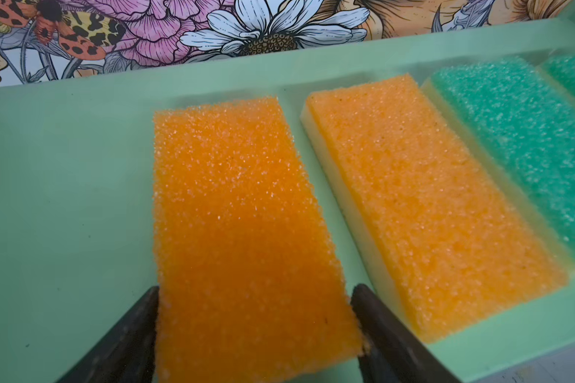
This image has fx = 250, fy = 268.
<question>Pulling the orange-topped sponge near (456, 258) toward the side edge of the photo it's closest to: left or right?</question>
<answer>Right</answer>
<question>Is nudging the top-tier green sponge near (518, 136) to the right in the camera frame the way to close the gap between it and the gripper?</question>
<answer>No</answer>
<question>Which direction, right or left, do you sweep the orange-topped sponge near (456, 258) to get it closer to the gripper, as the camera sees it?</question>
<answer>Left</answer>
